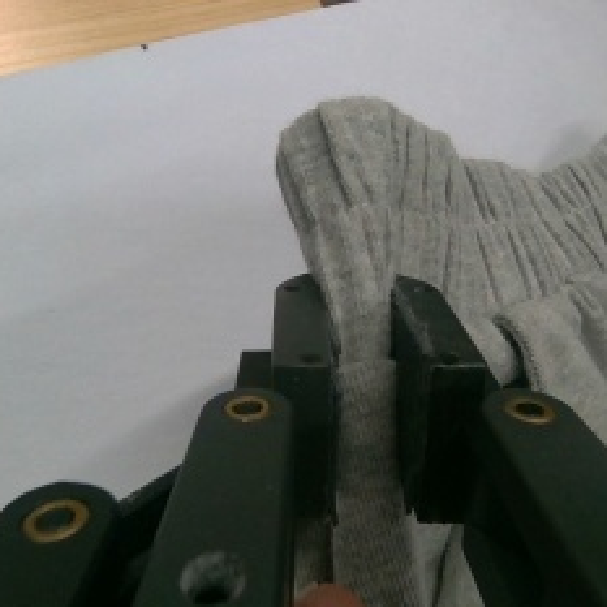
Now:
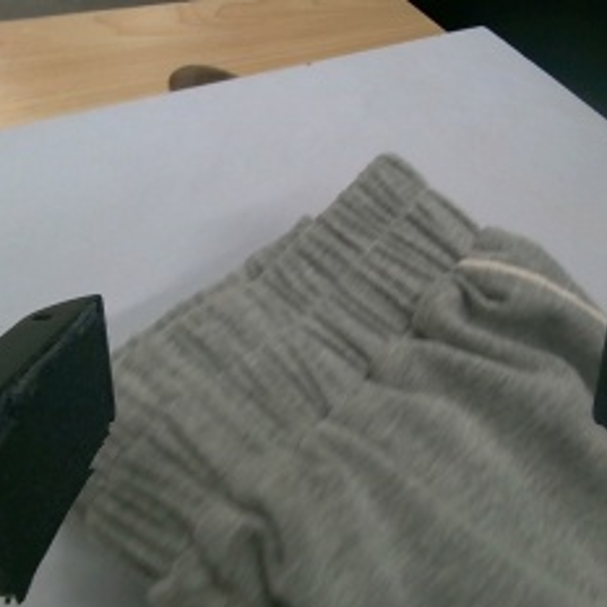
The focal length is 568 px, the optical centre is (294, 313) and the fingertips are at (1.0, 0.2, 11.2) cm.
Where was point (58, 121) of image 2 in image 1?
[245, 28]
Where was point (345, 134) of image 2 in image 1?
[492, 56]
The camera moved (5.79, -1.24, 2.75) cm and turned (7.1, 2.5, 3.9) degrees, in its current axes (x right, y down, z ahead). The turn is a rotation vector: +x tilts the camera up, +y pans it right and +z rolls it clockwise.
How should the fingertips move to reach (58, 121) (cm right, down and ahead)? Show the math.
Same point in image 1: (245, 28)
Lens distortion: small
Corrected for the turn = (245, 28) rotated by (-7.1, -2.5, -3.9) degrees = (207, 115)
Shift in x = 207 − 58 = 149 px
Pixels from centre = 207 − 294 = -87 px
Depth = (focal length × move right − pixels from centre × move ahead) ÷ shift = (568 × 5.79 − (-87) × 2.75) ÷ 149 = (3288.72 − (-239.25)) ÷ 149 = 3527.97 ÷ 149 = 23.7 cm
Right of the camera = (x − centre x) × depth ÷ focal length = (58 − 294) × 23.7 ÷ 568 = -9.8 cm
Down from the camera = (y − centre y) × depth ÷ focal length = (121 − 313) × 23.7 ÷ 568 = -8.0 cm
From the fingertips = (right, down, depth) − fingertips = (-9.8, -8.0, 23.7) − (1.0, 0.2, 11.2) = (-10.8, -8.2, 12.5) cm
Between the fingers? no
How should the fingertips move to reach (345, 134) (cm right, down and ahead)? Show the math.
Same point in image 1: (492, 56)
Lens distortion: small
Corrected for the turn = (492, 56) rotated by (-7.1, -2.5, -3.9) degrees = (442, 128)
Shift in x = 442 − 345 = 97 px
Pixels from centre = 442 − 294 = 148 px
Depth = (focal length × move right − pixels from centre × move ahead) ÷ shift = (568 × 5.79 − 148 × 2.75) ÷ 97 = (3288.72 − 407) ÷ 97 = 2881.72 ÷ 97 = 29.7 cm
Right of the camera = (x − centre x) × depth ÷ focal length = (345 − 294) × 29.7 ÷ 568 = 2.7 cm
Down from the camera = (y − centre y) × depth ÷ focal length = (134 − 313) × 29.7 ÷ 568 = -9.4 cm
From the fingertips = (right, down, depth) − fingertips = (2.7, -9.4, 29.7) − (1.0, 0.2, 11.2) = (1.7, -9.6, 18.5) cm
Between the fingers? no
